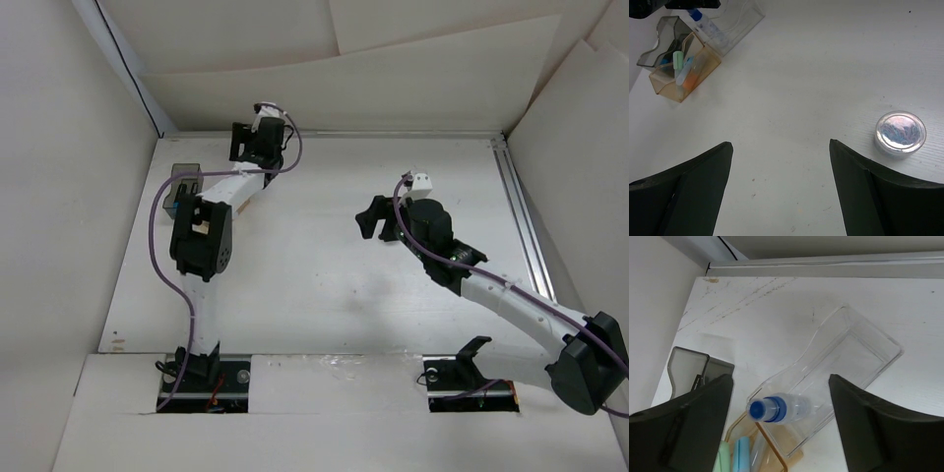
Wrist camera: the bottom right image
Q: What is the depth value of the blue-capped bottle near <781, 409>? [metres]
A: 0.202
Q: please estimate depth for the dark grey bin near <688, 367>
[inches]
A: 12.8
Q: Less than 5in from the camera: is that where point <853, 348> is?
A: no
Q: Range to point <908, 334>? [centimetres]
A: 23.3
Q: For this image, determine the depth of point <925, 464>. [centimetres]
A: 5.2
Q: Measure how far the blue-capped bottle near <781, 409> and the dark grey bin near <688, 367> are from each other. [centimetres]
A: 20.6
